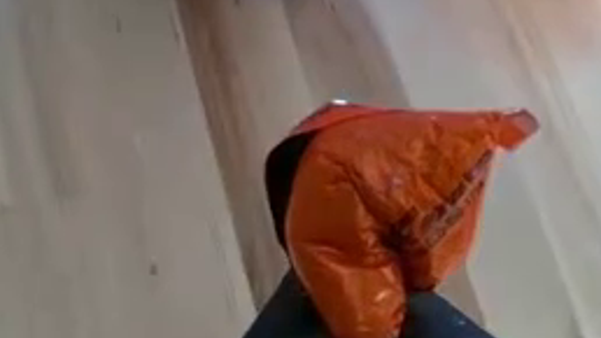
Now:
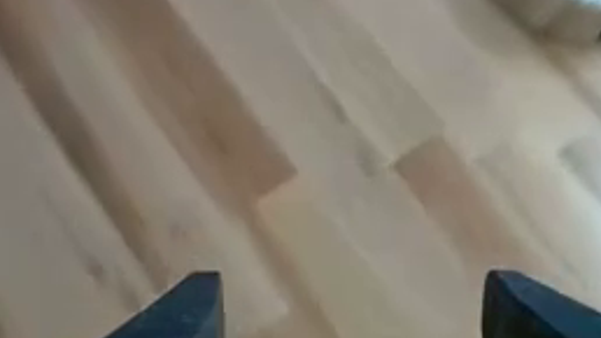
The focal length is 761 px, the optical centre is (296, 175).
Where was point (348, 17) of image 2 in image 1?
out of view
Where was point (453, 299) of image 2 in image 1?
out of view
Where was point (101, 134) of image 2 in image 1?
hidden
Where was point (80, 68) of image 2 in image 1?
hidden
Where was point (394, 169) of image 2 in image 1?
out of view
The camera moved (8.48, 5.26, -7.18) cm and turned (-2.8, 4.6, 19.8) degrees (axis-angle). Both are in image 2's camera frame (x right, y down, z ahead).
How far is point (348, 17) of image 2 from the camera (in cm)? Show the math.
Match in image 1: out of view, so can't triangulate
Depth ≈ 41.2 cm
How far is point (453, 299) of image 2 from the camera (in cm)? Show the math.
Match in image 1: out of view, so can't triangulate
Depth ≈ 35.1 cm
